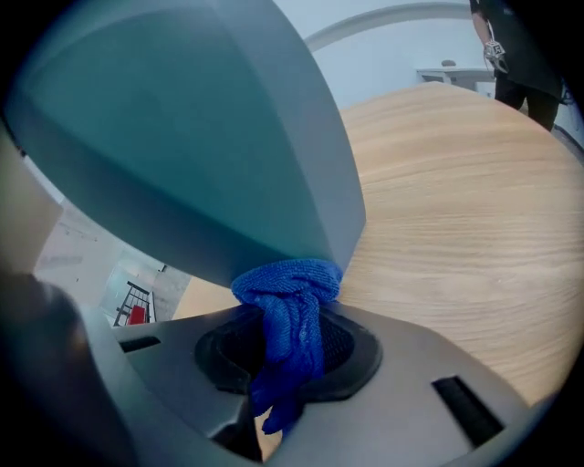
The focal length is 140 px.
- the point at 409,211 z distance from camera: 4in
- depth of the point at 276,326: 3in
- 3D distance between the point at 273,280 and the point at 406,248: 4in
